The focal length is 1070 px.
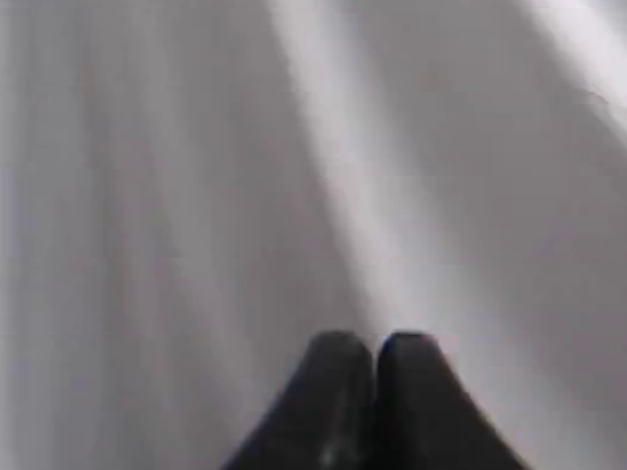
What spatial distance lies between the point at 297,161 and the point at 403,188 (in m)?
0.113

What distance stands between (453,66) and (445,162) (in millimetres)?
98

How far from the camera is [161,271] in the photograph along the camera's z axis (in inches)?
42.05

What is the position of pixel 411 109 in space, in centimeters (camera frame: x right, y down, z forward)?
(9.4, -12.0, 101.5)

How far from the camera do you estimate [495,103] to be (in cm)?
100.6

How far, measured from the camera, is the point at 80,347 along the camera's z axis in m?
1.117

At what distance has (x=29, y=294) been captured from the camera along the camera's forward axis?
1099mm

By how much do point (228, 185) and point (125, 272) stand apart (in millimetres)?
143

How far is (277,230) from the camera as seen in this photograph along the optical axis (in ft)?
3.388

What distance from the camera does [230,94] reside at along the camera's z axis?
99.0cm

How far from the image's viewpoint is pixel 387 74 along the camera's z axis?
100.1 cm

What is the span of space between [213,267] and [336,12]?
278 millimetres

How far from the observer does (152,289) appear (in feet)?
3.533

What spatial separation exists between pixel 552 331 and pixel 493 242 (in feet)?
0.375

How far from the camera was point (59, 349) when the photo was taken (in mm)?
1121

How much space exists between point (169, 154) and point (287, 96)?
0.424 ft

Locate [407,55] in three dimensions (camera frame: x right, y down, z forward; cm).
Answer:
(8.7, -16.7, 99.0)

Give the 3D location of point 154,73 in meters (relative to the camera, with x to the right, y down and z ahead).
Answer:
(-0.147, -0.150, 0.995)
